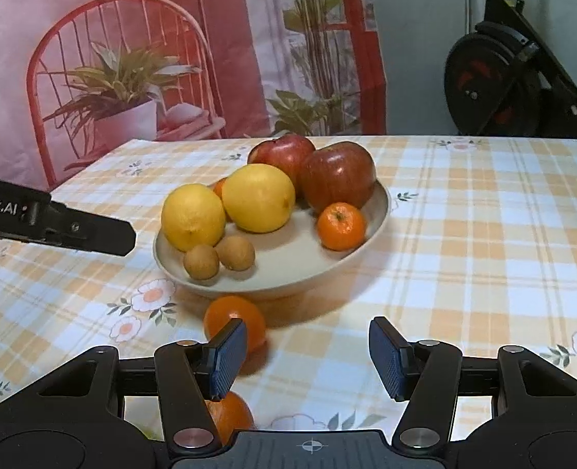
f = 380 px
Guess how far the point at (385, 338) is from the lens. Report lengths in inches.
4.4 in.

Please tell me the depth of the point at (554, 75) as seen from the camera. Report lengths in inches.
34.4 in.

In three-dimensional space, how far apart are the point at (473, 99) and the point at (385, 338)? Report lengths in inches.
55.3 in.

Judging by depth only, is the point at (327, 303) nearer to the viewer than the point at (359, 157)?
Yes.

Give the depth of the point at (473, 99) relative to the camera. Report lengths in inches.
48.8 in.

